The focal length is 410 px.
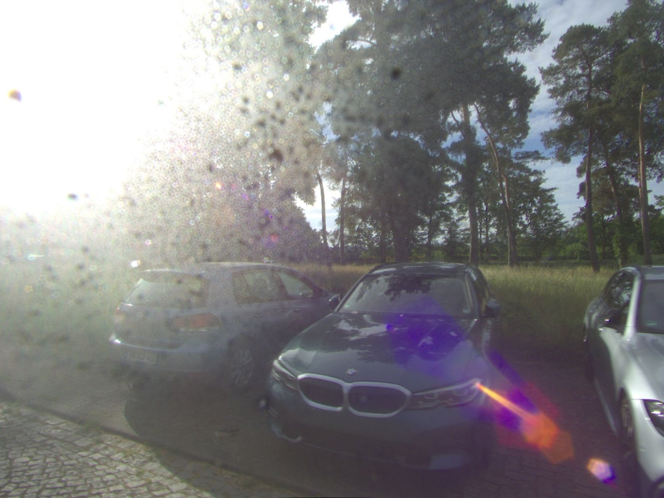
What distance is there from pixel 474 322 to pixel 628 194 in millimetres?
50128

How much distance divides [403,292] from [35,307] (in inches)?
283

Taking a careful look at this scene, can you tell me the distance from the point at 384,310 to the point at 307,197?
1826 cm

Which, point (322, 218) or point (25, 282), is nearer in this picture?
point (25, 282)

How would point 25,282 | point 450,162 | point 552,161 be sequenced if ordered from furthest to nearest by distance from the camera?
point 552,161 → point 450,162 → point 25,282

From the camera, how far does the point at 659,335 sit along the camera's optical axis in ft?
10.4

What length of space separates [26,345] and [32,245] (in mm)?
58519

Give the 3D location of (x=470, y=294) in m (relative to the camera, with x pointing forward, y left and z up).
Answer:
(4.16, -1.41, -0.44)

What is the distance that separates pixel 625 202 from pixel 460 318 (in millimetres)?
53452

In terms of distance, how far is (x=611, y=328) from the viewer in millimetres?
3525

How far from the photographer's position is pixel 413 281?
4.74 m

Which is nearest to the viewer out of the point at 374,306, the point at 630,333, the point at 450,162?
the point at 630,333

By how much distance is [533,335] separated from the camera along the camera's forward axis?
19.4 ft

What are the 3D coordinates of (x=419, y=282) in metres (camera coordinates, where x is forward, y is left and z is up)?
(4.68, -1.00, -0.37)

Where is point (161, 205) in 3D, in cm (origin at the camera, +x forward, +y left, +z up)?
(3129, 1319, 327)

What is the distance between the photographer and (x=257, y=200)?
23.8 meters

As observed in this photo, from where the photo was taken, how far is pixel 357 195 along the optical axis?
5709cm

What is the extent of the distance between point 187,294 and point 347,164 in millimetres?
4941

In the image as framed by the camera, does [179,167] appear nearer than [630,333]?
No

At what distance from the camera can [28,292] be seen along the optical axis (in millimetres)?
8417

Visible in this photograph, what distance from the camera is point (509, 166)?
46730 mm

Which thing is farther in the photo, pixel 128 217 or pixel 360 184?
pixel 360 184

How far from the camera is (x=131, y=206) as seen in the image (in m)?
27.6
